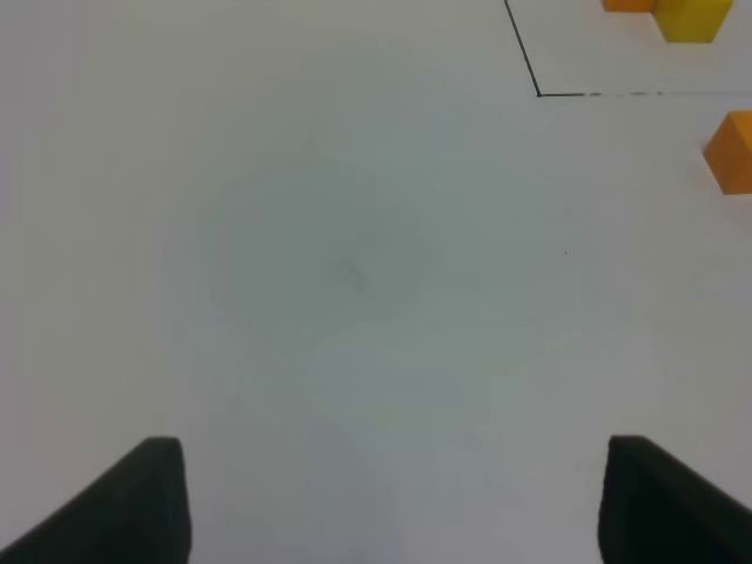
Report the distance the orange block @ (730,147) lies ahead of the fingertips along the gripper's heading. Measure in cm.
36.3cm.
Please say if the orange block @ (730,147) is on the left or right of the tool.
Right.
